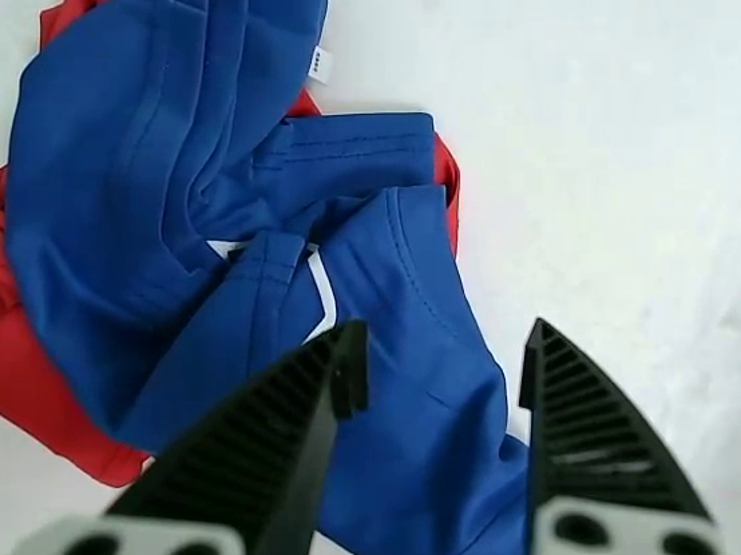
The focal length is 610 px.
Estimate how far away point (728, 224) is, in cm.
23.5
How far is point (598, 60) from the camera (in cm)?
23.7
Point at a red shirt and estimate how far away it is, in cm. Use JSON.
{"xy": [23, 348], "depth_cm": 21.3}
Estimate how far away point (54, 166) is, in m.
0.199
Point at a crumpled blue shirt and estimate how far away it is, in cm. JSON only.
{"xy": [234, 173], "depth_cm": 21.5}
